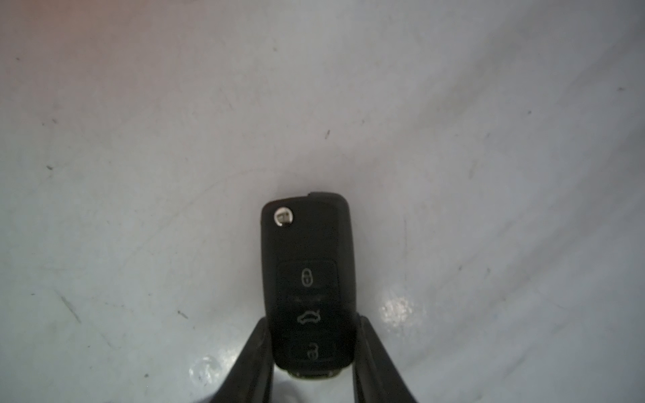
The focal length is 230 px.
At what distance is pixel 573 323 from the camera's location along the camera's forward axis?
0.301ft

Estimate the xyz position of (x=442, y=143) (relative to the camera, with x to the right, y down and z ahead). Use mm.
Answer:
(50, -21, 88)

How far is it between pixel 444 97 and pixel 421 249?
2.21 inches

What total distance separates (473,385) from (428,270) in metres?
0.051

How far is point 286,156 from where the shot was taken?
0.091 m

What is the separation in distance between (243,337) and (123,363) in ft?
0.191

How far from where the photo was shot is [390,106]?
88mm

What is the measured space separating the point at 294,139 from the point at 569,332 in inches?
5.29

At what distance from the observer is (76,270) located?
0.100 meters

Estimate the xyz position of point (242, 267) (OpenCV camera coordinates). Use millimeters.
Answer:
(-31, 26, 96)

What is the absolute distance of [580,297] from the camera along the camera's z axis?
9.1 centimetres

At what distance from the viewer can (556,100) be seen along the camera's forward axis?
0.084 meters

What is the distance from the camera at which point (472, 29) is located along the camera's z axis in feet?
0.274

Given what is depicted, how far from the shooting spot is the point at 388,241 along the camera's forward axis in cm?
9.2
